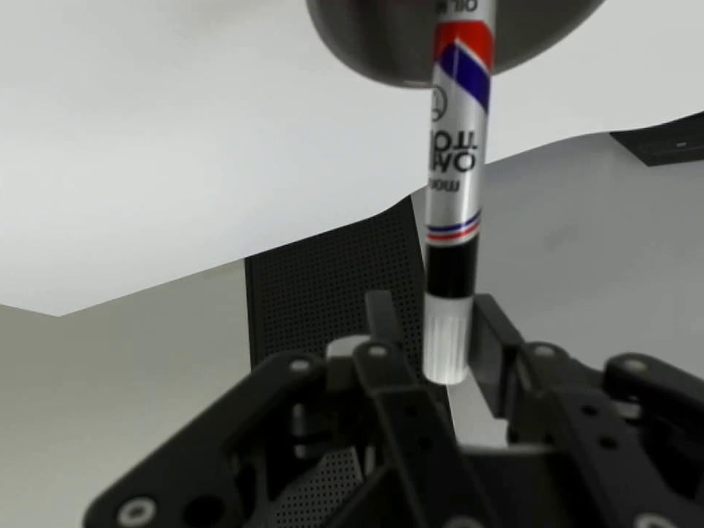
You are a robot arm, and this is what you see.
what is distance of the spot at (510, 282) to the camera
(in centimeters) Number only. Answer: 77.7
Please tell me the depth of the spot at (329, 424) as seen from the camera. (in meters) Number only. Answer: 0.120
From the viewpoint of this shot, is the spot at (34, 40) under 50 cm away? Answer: Yes.
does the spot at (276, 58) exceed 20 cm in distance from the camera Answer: Yes.
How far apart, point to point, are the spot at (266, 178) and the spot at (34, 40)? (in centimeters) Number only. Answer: 20.7
